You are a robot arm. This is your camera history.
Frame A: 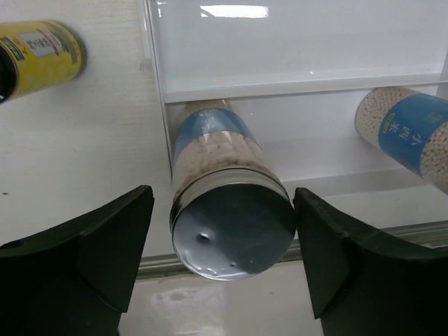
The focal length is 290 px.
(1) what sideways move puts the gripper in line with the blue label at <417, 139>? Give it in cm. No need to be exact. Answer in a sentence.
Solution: Centering the tool tip on the blue label at <417, 139> calls for a sideways translation of 14 cm right.
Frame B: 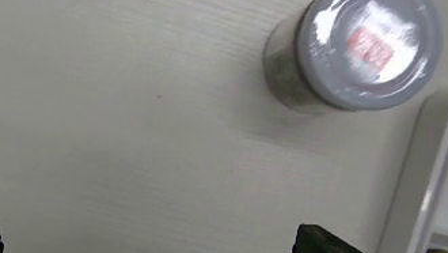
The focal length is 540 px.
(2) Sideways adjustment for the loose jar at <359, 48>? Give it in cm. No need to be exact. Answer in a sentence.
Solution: Taken left-right from the claw, the loose jar at <359, 48> is located 9 cm right.
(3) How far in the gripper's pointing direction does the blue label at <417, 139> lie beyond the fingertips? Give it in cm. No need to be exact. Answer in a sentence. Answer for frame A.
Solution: In the gripper's forward direction, the gap from the tips to the blue label at <417, 139> measures 6 cm.
